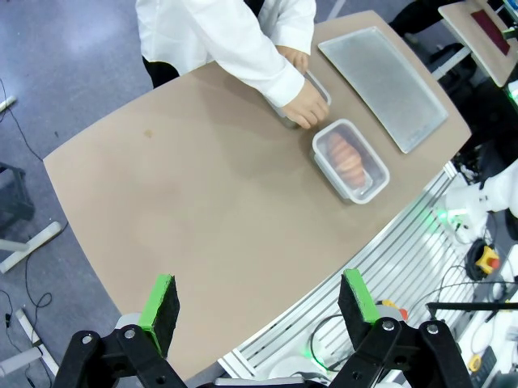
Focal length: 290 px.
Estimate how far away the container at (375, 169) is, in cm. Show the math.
True size ≈ 19.3 cm
Opposite edges: (324, 129), (374, 196)
Size in the image = sqrt((374 - 324)^2 + (196 - 129)^2) = 84 px
Distance = focal length * true size / size in the image = 290 * 19.3 / 84 = 66.6 cm
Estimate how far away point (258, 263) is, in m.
0.606
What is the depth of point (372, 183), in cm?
68.3
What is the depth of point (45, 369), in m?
1.093
